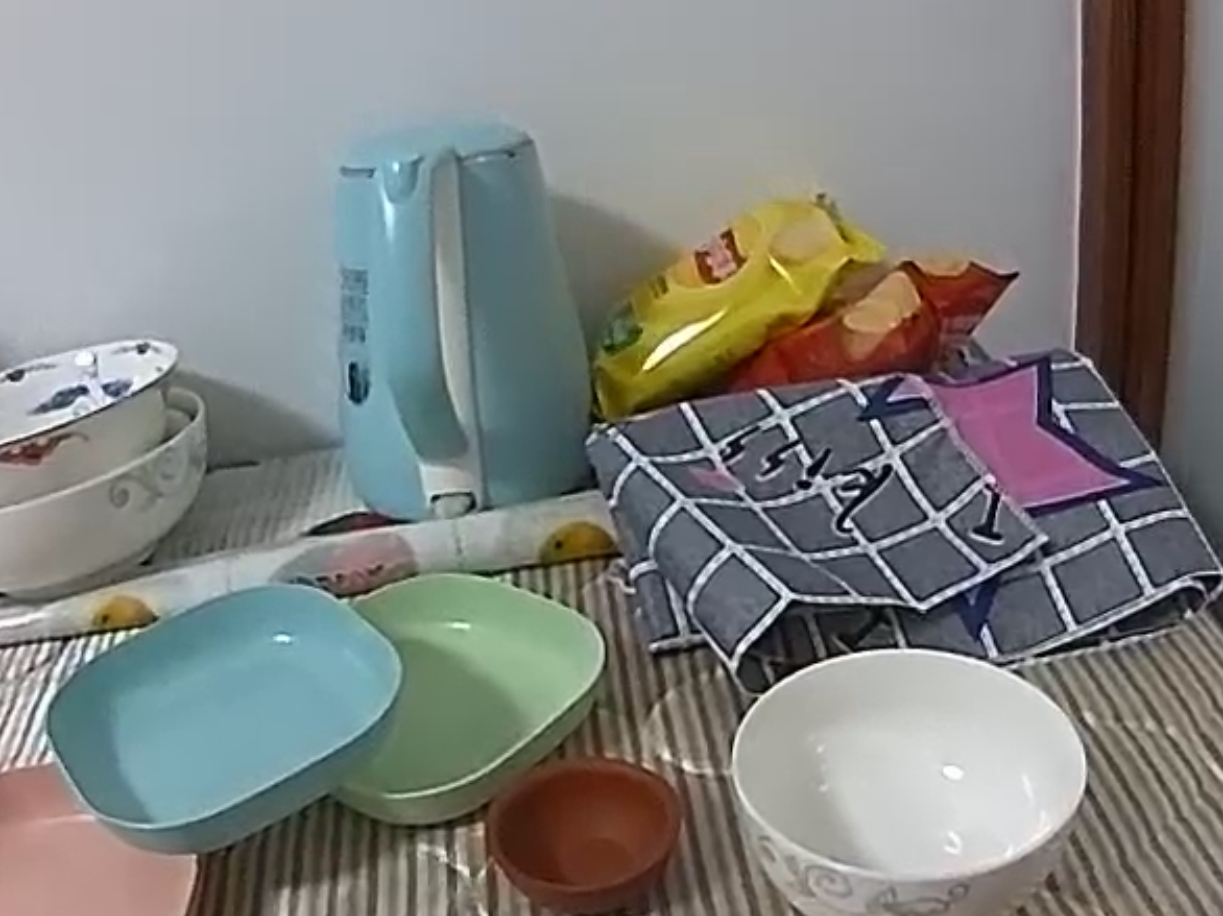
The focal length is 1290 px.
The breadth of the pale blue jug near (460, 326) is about 12.8 cm.
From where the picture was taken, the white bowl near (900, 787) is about 48.0 cm away.
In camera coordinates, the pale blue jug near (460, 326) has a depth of 63.4 cm.
